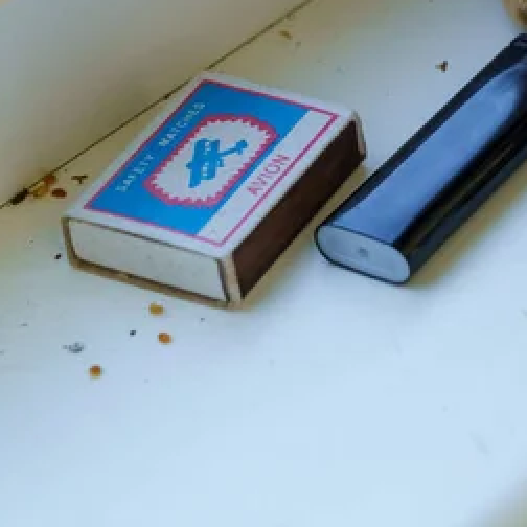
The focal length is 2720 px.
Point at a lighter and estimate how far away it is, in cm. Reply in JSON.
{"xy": [465, 153], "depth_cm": 49.1}
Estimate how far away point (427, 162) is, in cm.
49.0
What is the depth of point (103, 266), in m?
0.487
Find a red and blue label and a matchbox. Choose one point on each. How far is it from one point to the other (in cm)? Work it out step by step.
Red and blue label: pixel (214, 162), depth ≈ 49.1 cm
Matchbox: pixel (214, 189), depth ≈ 48.5 cm
Gap across the image ≈ 0.5 cm
Depth gap = 49.1 − 48.5 = 0.6 cm
Total distance = √(gap across the image² + depth gap²) = √(0.5² + 0.6²) = 0.8 cm
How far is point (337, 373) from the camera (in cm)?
46.6
